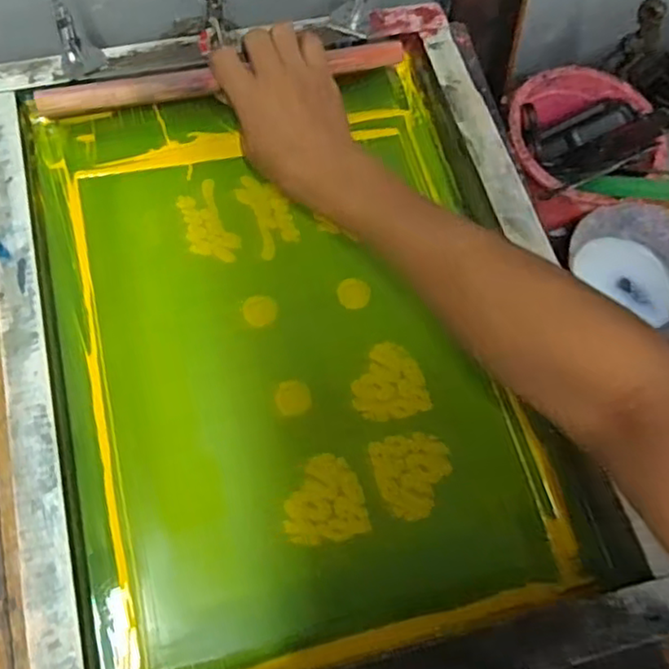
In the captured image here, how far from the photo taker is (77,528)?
1.390ft

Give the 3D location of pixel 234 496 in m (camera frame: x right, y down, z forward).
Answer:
(-0.072, 0.111, 0.455)

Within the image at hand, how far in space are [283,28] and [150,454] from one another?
0.32 metres

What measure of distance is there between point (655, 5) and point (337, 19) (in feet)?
1.10

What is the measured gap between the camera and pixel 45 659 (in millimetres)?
365

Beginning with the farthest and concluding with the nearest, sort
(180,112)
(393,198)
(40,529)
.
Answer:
(180,112) → (393,198) → (40,529)

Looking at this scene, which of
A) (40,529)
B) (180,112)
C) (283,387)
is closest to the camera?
(40,529)

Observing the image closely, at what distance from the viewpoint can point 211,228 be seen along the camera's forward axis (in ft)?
1.68

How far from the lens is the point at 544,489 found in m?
0.50

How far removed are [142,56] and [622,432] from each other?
1.437 ft

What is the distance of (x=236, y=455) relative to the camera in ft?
1.51

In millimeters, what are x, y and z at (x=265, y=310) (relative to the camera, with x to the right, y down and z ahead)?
(-56, -19, 497)

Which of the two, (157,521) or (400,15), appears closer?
(157,521)

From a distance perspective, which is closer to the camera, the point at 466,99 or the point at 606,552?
the point at 606,552

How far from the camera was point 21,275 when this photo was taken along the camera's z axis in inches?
16.86

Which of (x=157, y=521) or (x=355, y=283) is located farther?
(x=355, y=283)

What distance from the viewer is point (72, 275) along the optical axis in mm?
477

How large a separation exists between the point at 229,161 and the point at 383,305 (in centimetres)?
17.9

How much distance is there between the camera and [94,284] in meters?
0.48

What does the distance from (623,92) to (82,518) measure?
2.104ft

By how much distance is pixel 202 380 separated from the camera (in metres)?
0.47

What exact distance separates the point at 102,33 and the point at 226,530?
0.53 meters

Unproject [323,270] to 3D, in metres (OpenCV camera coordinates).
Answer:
(-0.012, -0.053, 0.519)
